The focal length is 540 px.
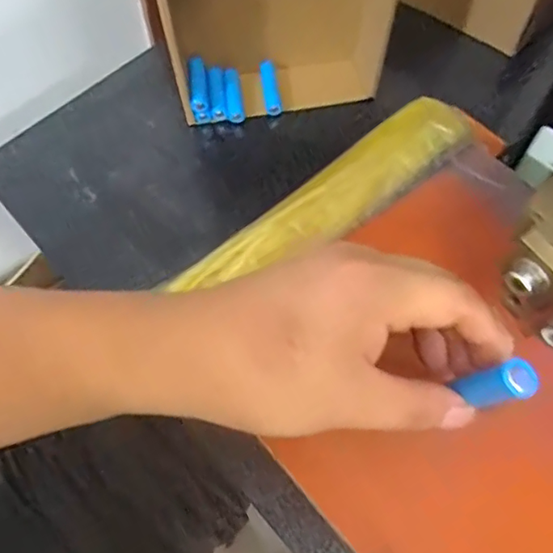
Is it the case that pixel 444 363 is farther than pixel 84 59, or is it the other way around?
pixel 84 59

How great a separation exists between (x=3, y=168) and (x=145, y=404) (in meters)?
0.34

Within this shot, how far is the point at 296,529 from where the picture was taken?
331 millimetres

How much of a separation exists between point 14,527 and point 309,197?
35.2cm

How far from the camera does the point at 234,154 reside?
46.9cm

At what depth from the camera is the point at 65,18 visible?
0.79 m

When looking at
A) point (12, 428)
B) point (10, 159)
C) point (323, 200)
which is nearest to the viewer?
point (12, 428)

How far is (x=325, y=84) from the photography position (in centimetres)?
47.4

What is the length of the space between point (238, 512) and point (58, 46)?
2.410ft

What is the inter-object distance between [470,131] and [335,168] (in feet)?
0.26

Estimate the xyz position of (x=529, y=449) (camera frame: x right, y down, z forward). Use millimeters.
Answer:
(123, 84, 264)

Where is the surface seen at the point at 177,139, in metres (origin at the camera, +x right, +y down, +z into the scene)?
(-0.086, -0.118, 0.463)

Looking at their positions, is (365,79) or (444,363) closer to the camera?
(444,363)

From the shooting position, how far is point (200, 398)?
0.676 feet

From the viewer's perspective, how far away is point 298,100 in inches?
18.80

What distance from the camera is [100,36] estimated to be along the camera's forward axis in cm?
84.4

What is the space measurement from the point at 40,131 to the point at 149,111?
10.0 centimetres

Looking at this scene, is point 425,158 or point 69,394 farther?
point 425,158

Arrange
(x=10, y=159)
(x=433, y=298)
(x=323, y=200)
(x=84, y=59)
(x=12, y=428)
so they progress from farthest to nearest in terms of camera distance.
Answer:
1. (x=84, y=59)
2. (x=10, y=159)
3. (x=323, y=200)
4. (x=12, y=428)
5. (x=433, y=298)

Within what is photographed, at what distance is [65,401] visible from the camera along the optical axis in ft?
0.70

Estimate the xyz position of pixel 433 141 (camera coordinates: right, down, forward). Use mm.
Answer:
(87, -74, 305)

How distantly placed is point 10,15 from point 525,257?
821 millimetres

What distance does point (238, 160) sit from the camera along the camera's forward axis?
470 mm
